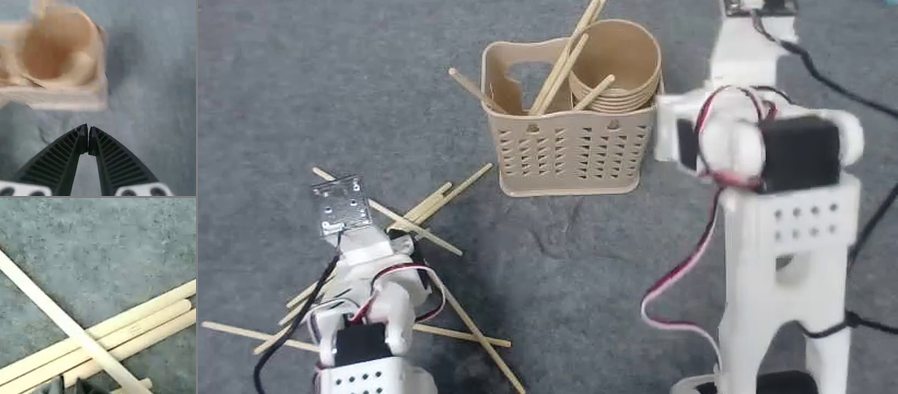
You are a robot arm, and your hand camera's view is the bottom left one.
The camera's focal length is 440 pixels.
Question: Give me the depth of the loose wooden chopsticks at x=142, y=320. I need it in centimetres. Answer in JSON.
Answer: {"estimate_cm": 17.8}

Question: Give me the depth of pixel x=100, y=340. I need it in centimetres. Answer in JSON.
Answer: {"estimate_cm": 17.3}

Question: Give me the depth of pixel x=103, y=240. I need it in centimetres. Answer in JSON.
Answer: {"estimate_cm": 19.7}

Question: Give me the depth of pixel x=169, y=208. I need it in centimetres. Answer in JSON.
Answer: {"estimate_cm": 20.8}

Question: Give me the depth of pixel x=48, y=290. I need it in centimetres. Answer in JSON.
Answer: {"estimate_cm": 18.5}

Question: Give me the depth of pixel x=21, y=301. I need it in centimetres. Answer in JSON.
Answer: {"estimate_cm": 18.2}

